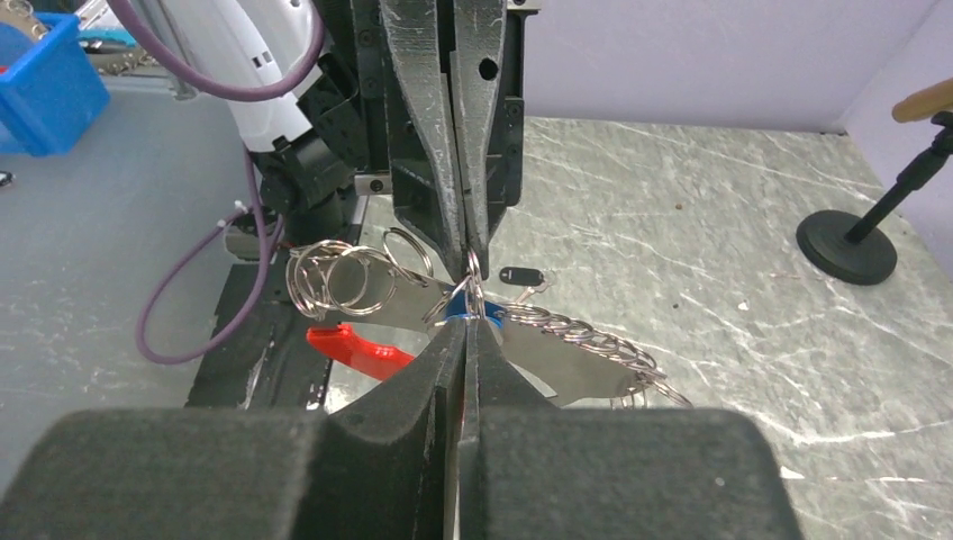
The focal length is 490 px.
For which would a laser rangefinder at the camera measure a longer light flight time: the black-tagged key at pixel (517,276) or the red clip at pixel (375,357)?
The black-tagged key

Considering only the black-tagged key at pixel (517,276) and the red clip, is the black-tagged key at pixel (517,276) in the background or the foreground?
The background

